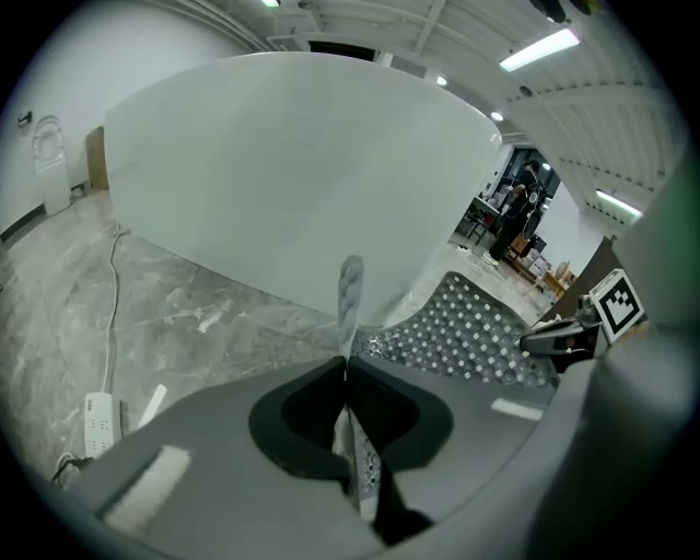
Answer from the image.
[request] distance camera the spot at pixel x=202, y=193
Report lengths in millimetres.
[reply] The spot at pixel x=202, y=193 sits about 300 millimetres away.
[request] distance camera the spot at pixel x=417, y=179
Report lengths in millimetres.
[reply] The spot at pixel x=417, y=179 sits about 248 millimetres away.
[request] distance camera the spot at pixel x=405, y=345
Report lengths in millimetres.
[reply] The spot at pixel x=405, y=345 sits about 267 millimetres away.
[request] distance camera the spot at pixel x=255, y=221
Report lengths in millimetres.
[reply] The spot at pixel x=255, y=221 sits about 335 millimetres away.
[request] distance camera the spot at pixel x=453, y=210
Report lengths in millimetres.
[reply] The spot at pixel x=453, y=210 sits about 267 millimetres away.
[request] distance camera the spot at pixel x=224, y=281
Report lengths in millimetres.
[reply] The spot at pixel x=224, y=281 sits about 445 millimetres away.
